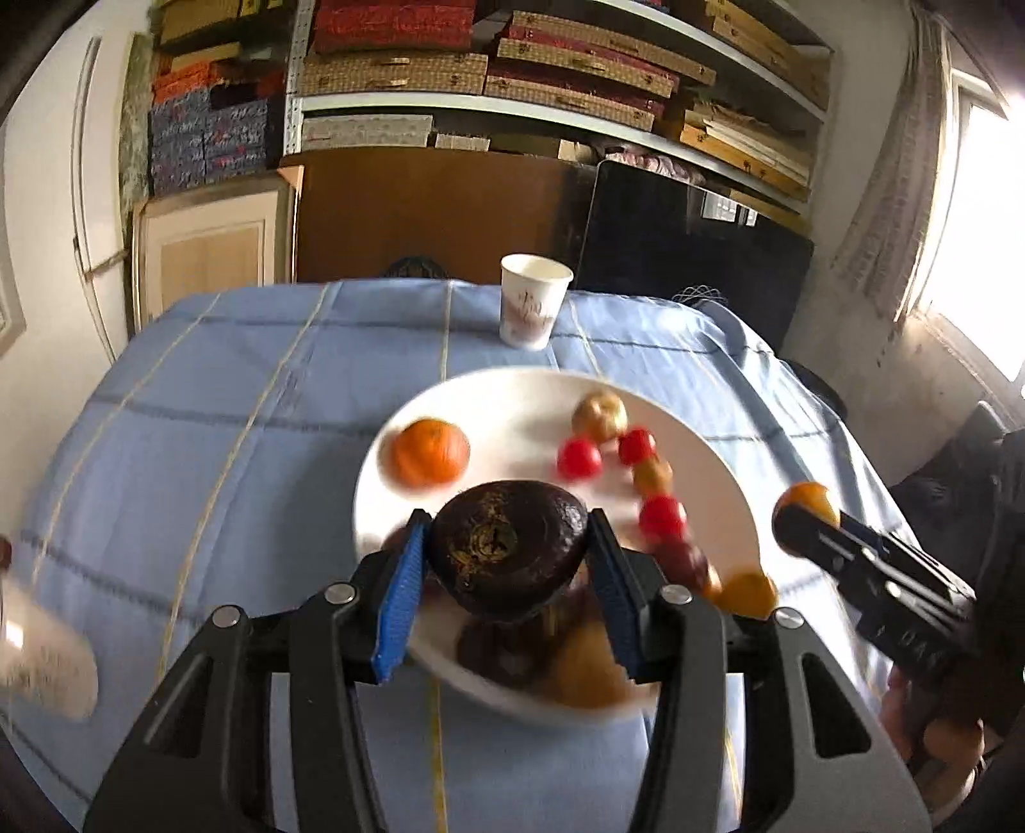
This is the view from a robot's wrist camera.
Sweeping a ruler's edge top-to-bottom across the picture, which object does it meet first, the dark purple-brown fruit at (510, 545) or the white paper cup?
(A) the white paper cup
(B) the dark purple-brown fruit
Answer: A
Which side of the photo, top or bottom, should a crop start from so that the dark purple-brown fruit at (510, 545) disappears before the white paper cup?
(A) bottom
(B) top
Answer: A
